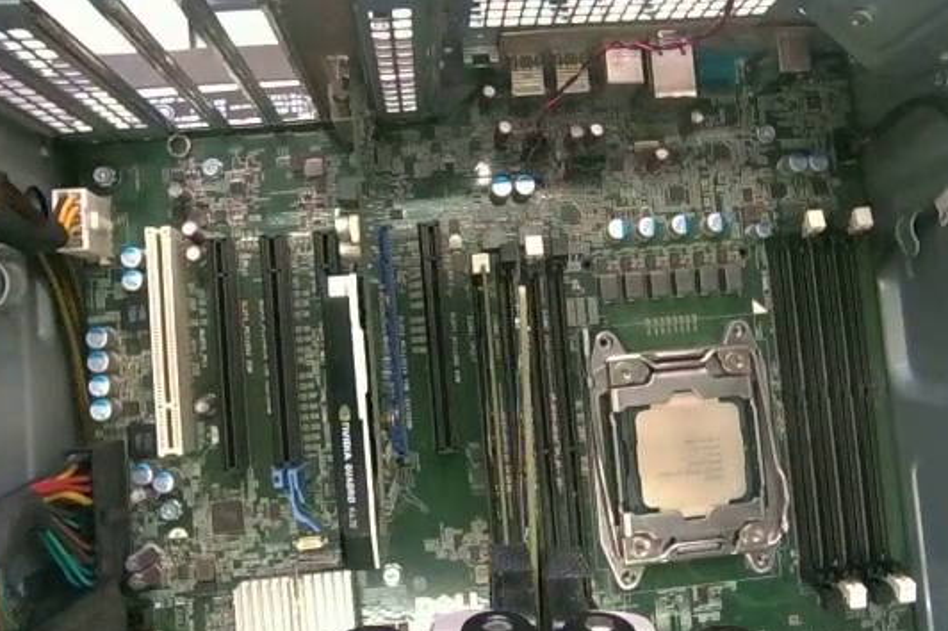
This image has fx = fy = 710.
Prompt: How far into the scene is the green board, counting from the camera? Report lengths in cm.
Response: 29.3 centimetres

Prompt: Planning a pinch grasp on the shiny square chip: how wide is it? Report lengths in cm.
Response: 4.4 centimetres

